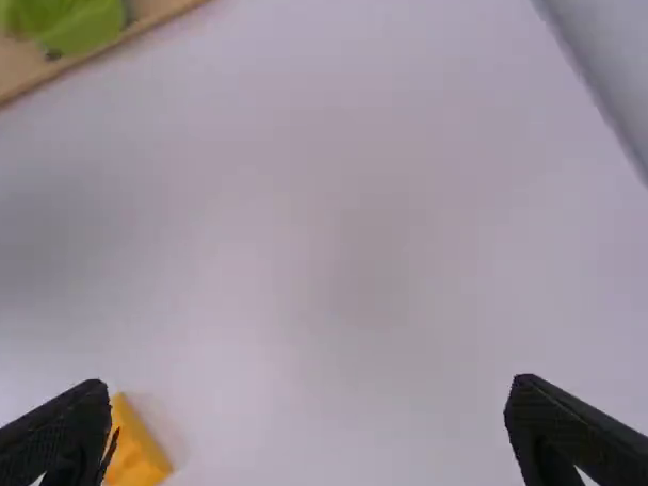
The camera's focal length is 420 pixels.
Q: With 12 o'clock as straight ahead, which is closer to the direction of the wooden tray at pixel (4, 66) for a viewer at the camera looking where it looks: 9 o'clock or 3 o'clock?
A: 9 o'clock
Q: If you covered the half of the photo that does show the part of the wooden tray at pixel (4, 66), which half would stay visible, left or right?
A: right
Q: Hand placement for shoving the studded yellow block at pixel (140, 466) away from the gripper: right or left side of it, from the camera's view?
A: right
